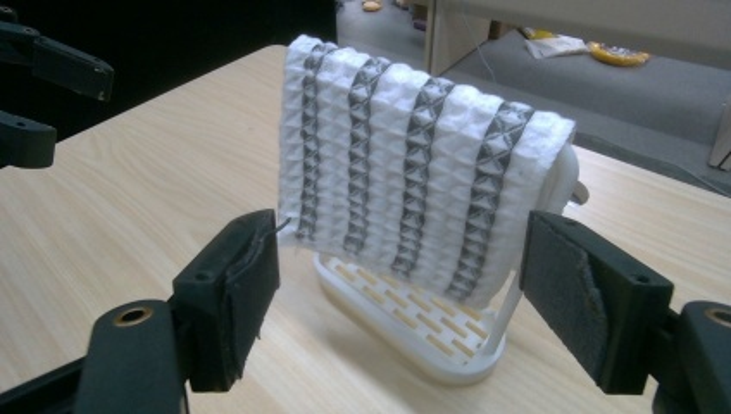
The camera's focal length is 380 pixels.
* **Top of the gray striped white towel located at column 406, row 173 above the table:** 0.198 m
